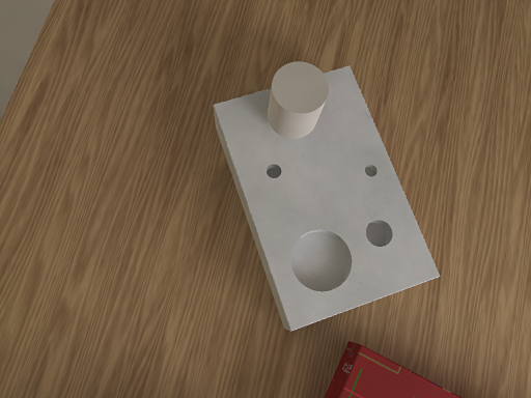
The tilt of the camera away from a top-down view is 15 deg.
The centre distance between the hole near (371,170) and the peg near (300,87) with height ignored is 7 centimeters.
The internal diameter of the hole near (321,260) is 4 centimeters.
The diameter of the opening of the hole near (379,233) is 2 centimeters.
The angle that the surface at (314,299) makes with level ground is 0 deg.
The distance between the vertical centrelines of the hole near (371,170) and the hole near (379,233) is 5 centimeters.
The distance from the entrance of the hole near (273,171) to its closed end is 1 centimeter.
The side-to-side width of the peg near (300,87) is 4 centimeters.
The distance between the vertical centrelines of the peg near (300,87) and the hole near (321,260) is 11 centimeters.
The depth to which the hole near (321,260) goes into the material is 1 centimeter.
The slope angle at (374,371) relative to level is 0 deg.
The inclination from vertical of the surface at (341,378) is 1 deg.
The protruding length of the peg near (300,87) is 4 centimeters.
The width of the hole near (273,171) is 1 centimeter.
